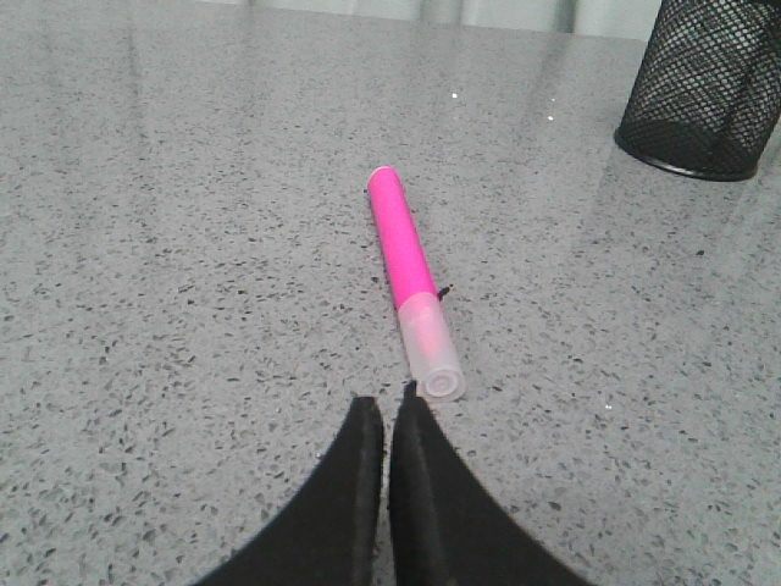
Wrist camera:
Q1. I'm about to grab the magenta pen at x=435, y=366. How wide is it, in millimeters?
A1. ~15 millimeters

